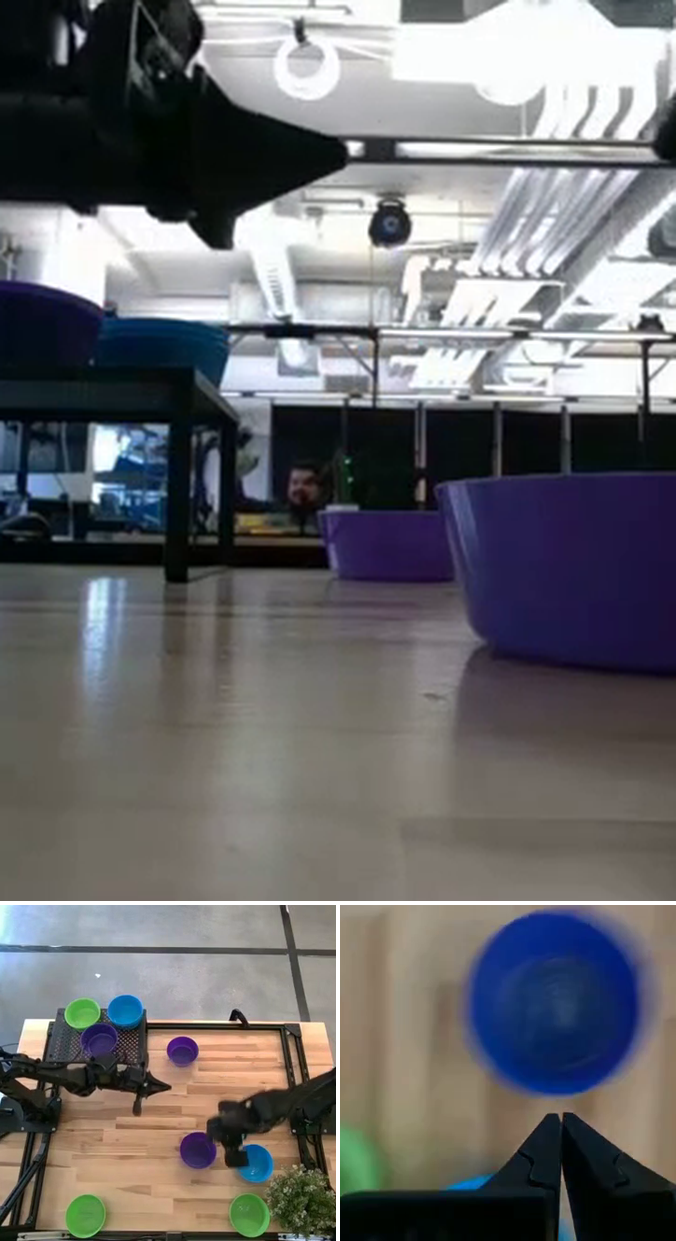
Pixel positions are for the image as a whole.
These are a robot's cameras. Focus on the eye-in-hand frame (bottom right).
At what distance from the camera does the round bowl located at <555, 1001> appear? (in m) 0.230 metres
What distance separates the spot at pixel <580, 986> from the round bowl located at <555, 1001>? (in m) 0.022 metres
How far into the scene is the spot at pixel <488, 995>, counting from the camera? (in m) 0.233 metres
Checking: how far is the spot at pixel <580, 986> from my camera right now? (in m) 0.226 metres
